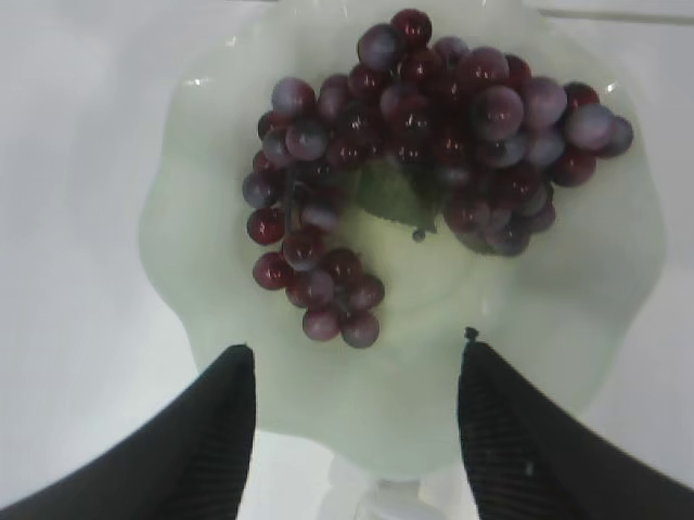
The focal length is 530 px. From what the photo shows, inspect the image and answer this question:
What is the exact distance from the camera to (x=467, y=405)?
0.111m

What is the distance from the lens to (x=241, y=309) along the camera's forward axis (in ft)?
0.867

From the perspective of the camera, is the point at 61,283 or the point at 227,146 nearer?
the point at 227,146

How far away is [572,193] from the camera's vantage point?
26.7 cm

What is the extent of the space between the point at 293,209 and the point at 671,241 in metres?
0.199

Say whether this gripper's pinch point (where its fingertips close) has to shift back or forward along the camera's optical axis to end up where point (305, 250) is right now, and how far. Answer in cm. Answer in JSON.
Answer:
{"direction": "forward", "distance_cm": 11.3}

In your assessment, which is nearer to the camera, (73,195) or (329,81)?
(329,81)

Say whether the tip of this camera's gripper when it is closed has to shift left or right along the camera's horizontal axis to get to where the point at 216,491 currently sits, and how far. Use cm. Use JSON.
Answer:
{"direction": "left", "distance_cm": 2.4}

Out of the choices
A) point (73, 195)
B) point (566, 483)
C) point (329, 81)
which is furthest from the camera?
point (73, 195)

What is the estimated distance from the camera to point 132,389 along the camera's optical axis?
10.50 inches

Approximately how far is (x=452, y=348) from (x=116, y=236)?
18.1 cm

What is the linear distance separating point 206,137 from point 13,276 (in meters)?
0.130

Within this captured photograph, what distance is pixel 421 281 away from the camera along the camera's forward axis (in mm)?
273

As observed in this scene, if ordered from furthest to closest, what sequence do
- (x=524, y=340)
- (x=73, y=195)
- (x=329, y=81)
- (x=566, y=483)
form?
(x=73, y=195) > (x=524, y=340) > (x=329, y=81) > (x=566, y=483)

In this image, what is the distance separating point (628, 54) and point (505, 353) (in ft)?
0.592

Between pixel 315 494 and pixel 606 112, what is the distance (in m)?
0.219

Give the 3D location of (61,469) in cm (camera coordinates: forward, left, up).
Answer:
(26.1, 13.9, -11.0)

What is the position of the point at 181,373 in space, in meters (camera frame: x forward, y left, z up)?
(0.268, 0.083, -0.065)

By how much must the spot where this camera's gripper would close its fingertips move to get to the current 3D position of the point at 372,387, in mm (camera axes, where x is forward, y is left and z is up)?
(133, -9, -37)

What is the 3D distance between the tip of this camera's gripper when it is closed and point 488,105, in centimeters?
13.0

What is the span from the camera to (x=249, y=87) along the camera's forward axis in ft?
0.814

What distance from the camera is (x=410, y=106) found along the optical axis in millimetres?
217

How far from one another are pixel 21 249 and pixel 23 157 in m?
0.049

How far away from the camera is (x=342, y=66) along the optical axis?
258 mm

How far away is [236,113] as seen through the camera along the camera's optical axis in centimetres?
24.9

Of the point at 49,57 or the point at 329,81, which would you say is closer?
the point at 329,81

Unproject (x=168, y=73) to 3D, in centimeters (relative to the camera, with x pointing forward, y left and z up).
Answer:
(29.2, 9.8, 9.2)
